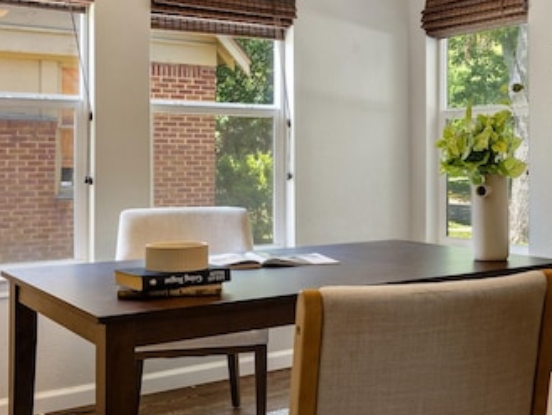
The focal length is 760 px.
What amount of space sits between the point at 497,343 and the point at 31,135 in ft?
8.65

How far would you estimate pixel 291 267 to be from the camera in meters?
2.20

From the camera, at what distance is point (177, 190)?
3.67m

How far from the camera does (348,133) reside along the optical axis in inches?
160

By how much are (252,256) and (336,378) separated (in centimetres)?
134

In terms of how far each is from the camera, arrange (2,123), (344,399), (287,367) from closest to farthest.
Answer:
1. (344,399)
2. (2,123)
3. (287,367)

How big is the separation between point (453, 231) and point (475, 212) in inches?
76.0

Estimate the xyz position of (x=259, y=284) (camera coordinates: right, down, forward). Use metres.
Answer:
(-0.04, 0.19, 1.89)

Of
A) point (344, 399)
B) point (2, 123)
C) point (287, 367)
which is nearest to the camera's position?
point (344, 399)

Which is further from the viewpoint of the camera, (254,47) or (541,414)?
(254,47)

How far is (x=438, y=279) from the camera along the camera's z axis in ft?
6.26

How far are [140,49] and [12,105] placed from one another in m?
0.58

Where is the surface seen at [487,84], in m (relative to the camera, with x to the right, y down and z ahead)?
(1.11, -0.64, 3.87)

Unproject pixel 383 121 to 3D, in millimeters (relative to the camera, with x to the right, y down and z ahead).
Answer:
(597, -476, 4181)

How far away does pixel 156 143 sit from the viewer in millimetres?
3618

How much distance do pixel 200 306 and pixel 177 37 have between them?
2.28 m

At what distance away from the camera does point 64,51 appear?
339cm

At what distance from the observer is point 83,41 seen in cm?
342

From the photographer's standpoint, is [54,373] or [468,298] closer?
[468,298]

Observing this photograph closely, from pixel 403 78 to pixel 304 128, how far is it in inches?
28.9

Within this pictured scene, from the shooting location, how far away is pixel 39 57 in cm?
334

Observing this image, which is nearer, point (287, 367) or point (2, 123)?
point (2, 123)

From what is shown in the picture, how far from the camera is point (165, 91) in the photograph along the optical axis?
3.64m
